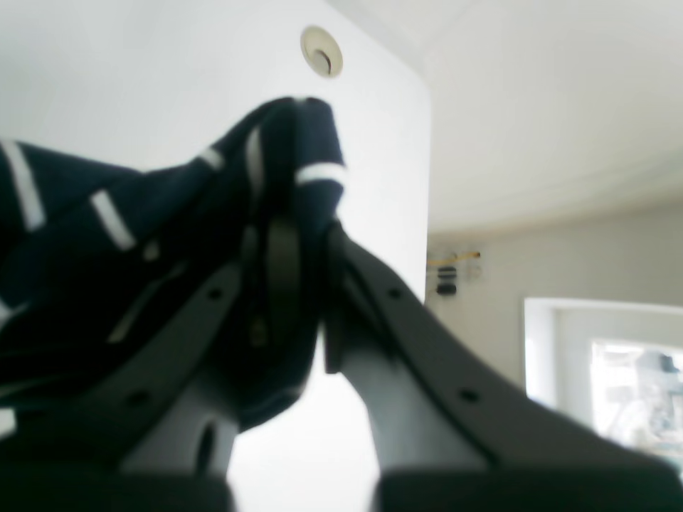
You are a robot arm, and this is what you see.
what's the real distance point column 365, row 95 to point column 369, row 102
Give it in centimetres.
1.1
Between point column 83, row 57 and point column 416, row 177, which is nearer the lens?
point column 83, row 57
quick check: point column 365, row 95 or point column 190, row 334 closer to cam?
point column 190, row 334
Could you estimate how far point column 369, row 102 is from the camera in centimetres?
53.3
Under 20 cm from the camera, point column 28, row 49? Write 1 for yes and 0 for no.
0
camera to point column 429, row 358 distance pls
Give it in centimetres.
6.7
